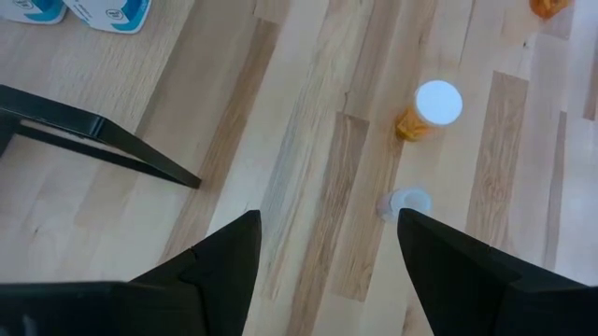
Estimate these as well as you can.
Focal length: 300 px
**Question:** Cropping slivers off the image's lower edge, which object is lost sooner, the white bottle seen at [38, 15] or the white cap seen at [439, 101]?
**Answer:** The white cap

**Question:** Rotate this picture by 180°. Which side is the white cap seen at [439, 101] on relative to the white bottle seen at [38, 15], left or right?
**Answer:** Left

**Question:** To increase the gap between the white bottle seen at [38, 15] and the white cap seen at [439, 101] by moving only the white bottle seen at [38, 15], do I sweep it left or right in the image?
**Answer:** Left

